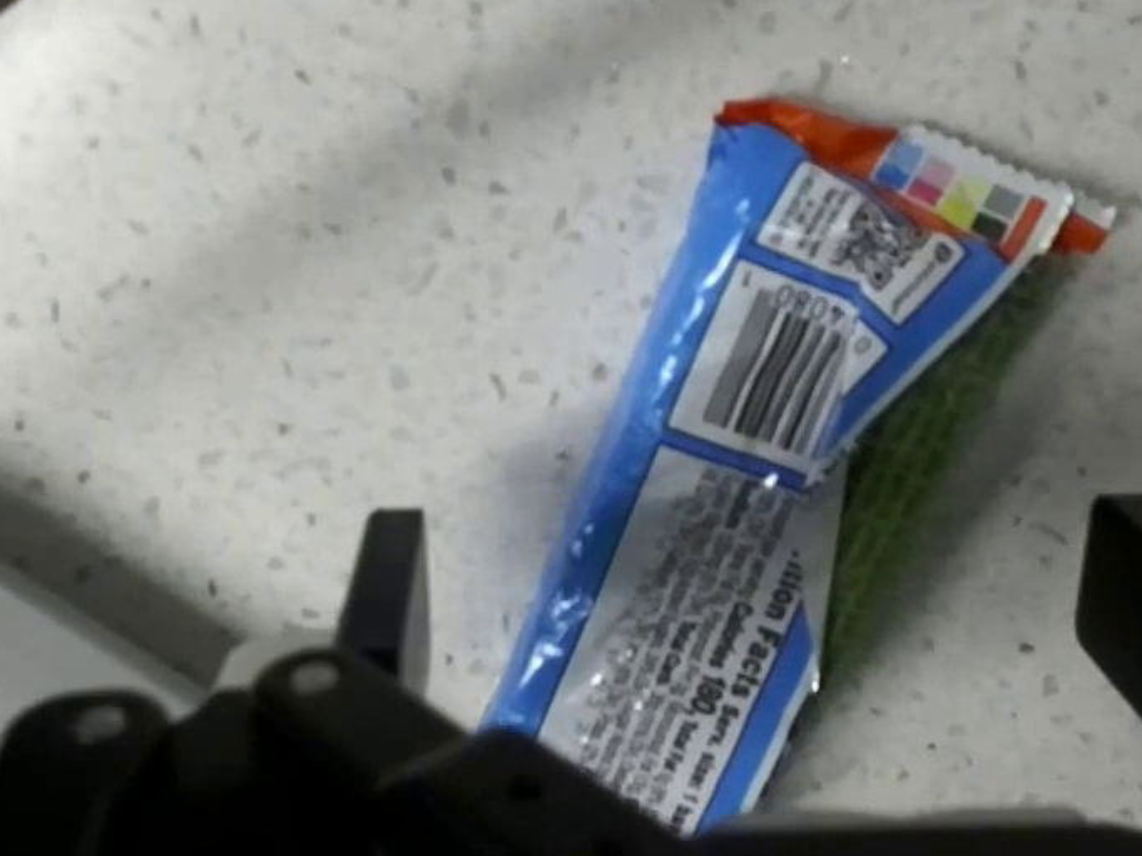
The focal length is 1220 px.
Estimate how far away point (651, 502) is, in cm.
16.3
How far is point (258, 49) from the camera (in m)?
0.165
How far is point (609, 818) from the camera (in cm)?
8.6
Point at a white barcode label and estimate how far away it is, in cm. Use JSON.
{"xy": [786, 356], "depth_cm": 15.5}
